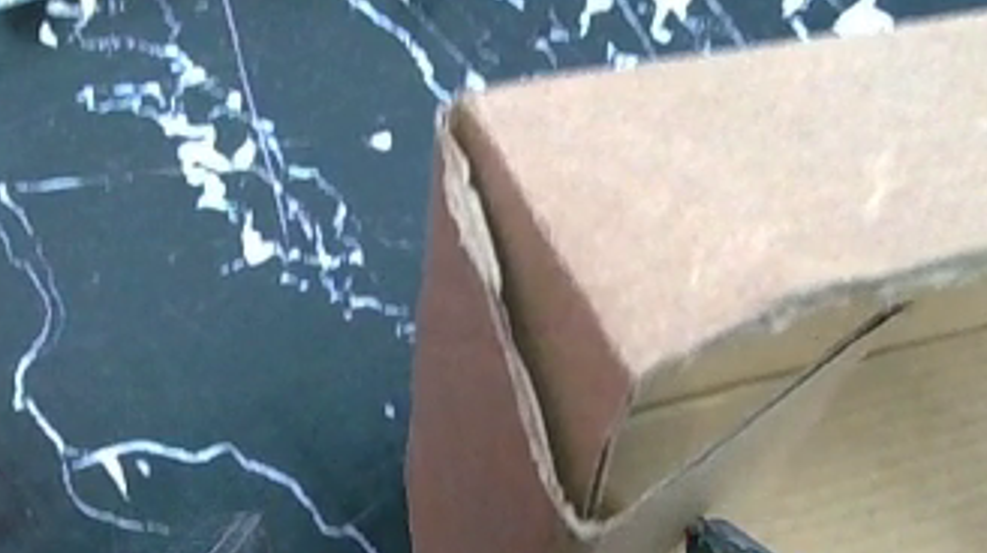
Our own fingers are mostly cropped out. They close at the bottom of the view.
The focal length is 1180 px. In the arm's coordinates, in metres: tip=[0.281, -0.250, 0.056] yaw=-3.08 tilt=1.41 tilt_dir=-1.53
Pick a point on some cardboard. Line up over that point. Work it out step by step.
Cardboard: at (892, 268)
Going straight down, the gripper lands at: (470, 550)
Gap right in the image ≈ 0.039 m
Gap up in the image ≈ 0.013 m
Image right, in the arm's axes = (cos(yaw), sin(yaw)) = (cos(-3.08), sin(-3.08)) = (-0.998, -0.062)
Image up, in the arm's axes = (-sin(yaw), cos(yaw)) = (0.062, -0.998)
Move = gap right × image right + gap up × image up = 0.039 × (-0.998, -0.062) + 0.013 × (0.062, -0.998) = (-0.038, -0.015) m
Goal = tip + move = (0.281, -0.250) + (-0.038, -0.015) = (0.243, -0.265) m
Distance to move = √((-0.038)² + (-0.015)²) = 0.041 m
Lined up before moving (within 0.02 m)? 0.041 ≥ 0.02, so no
